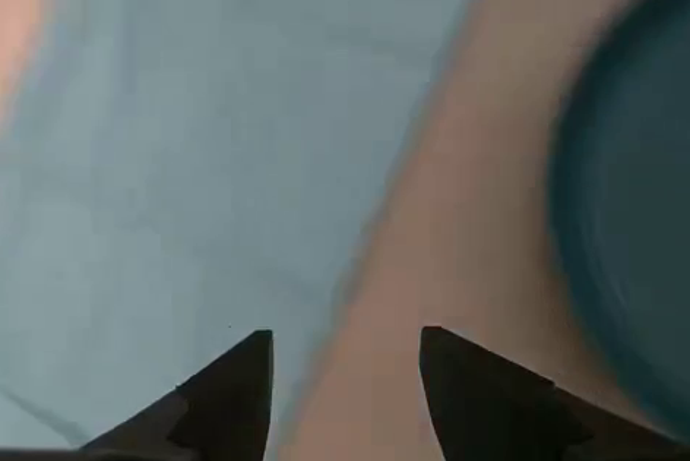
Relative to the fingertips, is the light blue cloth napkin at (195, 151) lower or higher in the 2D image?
Higher

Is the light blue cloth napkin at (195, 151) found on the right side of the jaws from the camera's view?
No

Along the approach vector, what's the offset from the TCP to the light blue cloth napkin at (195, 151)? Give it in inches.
5.5 in

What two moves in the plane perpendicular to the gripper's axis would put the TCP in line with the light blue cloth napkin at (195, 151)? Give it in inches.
2.5 in left; 1.2 in up

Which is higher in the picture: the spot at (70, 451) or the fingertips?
The fingertips

